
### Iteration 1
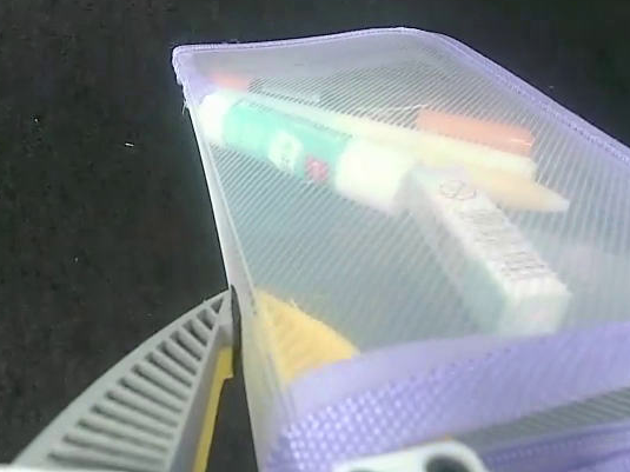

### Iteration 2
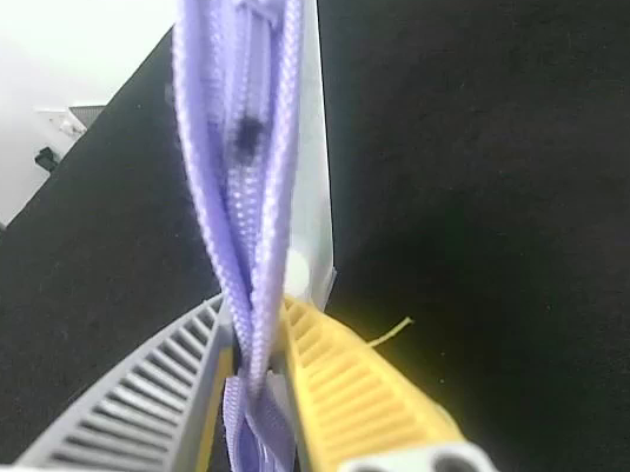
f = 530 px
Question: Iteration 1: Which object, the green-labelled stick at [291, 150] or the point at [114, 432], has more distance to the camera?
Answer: green-labelled stick at [291, 150]

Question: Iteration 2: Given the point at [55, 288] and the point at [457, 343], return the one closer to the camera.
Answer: point at [457, 343]

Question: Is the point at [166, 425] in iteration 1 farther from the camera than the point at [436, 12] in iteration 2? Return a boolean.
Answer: false

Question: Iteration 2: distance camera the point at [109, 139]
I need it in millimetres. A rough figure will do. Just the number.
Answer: 526

